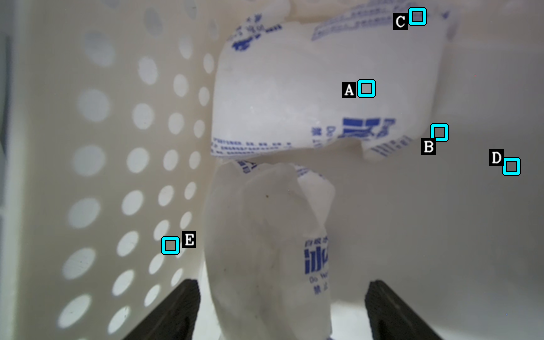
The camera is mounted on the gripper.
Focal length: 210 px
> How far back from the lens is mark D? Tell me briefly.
91 mm or so.
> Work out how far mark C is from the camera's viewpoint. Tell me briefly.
Estimated at 66 mm.
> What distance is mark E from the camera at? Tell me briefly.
It's 104 mm away.
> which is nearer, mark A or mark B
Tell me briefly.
It's mark A.
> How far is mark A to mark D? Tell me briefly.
Around 83 mm.
